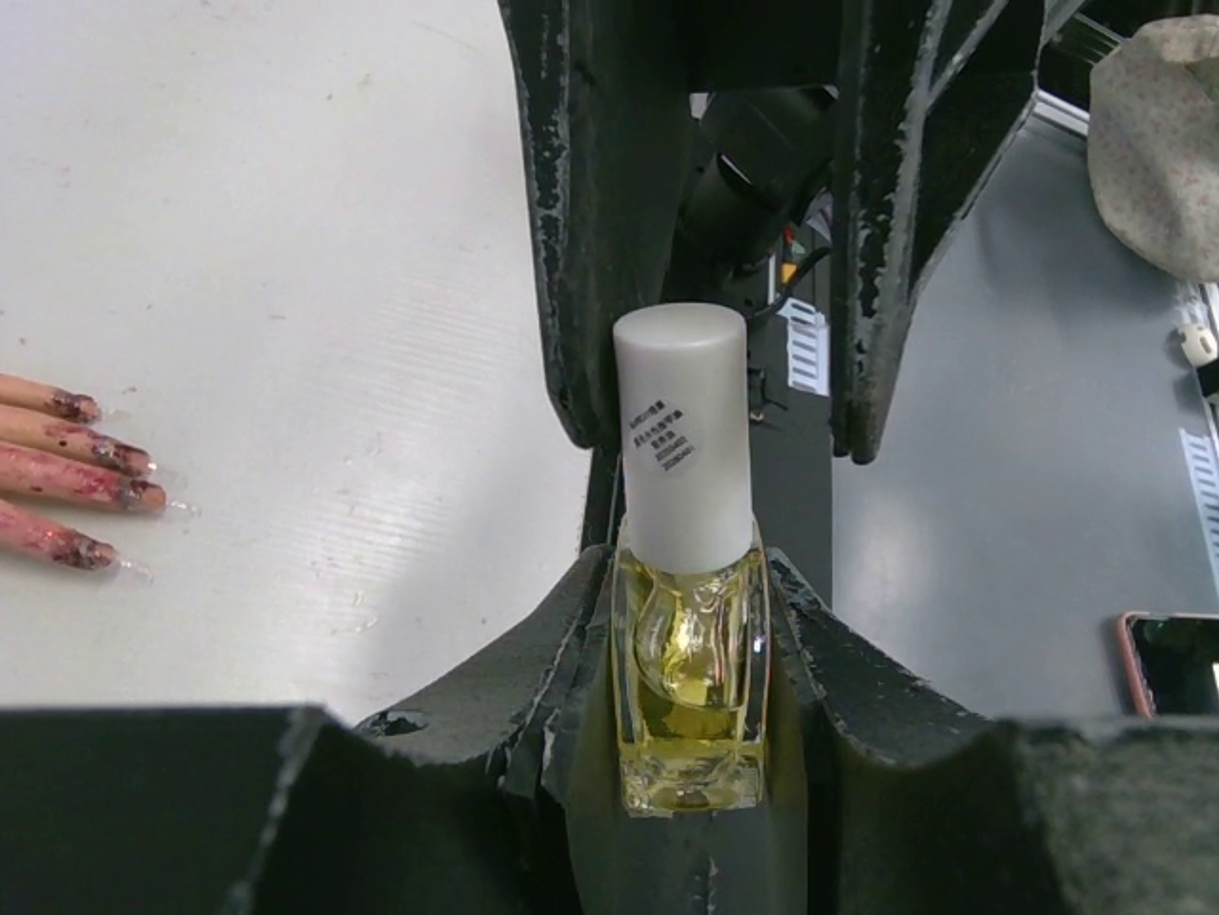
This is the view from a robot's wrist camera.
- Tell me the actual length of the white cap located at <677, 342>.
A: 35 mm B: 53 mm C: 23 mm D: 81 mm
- A
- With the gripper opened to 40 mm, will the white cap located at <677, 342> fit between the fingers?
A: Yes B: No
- A
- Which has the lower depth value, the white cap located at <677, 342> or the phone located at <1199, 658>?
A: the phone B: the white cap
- B
